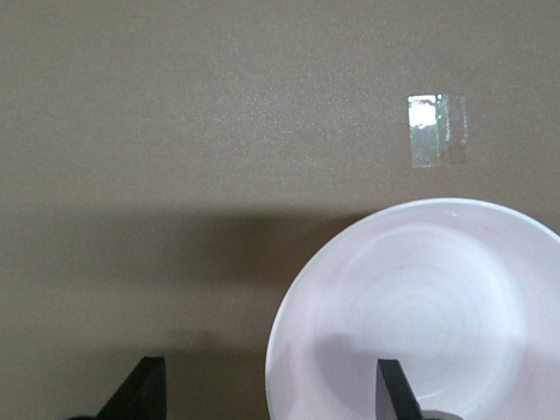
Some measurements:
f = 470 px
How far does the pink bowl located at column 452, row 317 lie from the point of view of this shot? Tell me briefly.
Estimated at 19.1 centimeters.

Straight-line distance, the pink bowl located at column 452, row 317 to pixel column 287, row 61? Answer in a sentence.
I'd say 12.5 centimeters.

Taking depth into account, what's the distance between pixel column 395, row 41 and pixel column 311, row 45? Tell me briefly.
Close to 3.4 centimeters.

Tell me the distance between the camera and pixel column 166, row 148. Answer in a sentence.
The camera is 19.0 centimeters from pixel column 166, row 148.

